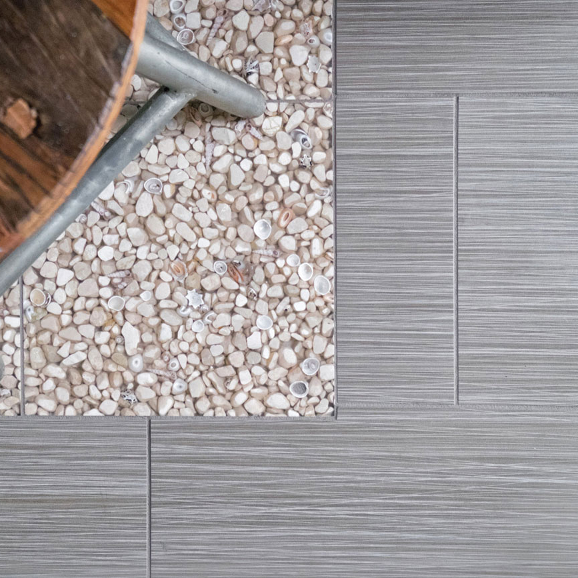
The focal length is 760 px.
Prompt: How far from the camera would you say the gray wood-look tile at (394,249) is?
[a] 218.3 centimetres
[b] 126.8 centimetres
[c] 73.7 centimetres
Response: [c] 73.7 centimetres

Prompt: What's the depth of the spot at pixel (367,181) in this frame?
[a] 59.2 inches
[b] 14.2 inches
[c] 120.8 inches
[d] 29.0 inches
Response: [d] 29.0 inches

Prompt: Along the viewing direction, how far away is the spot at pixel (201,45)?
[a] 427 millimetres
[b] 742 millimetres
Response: [b] 742 millimetres

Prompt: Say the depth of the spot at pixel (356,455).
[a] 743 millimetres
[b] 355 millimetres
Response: [a] 743 millimetres

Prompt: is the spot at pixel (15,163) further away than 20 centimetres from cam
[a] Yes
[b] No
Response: [a] Yes

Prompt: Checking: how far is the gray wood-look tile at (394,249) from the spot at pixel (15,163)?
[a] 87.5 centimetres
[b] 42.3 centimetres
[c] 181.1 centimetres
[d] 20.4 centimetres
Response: [b] 42.3 centimetres

